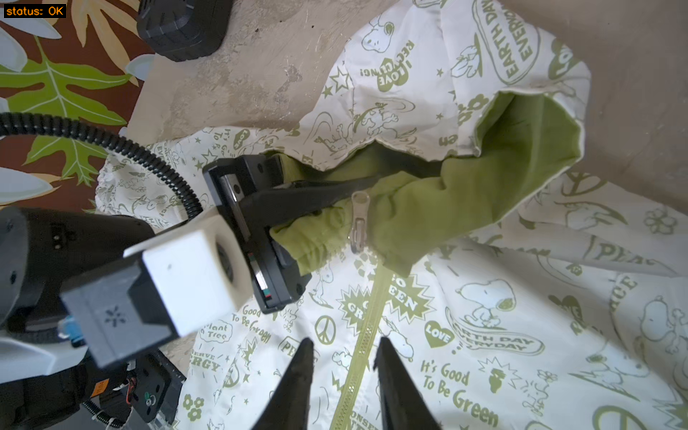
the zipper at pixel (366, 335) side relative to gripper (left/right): right
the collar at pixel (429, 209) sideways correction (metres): right 0.051
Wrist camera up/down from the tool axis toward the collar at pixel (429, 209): up
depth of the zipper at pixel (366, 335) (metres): 0.274
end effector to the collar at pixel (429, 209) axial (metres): 0.069
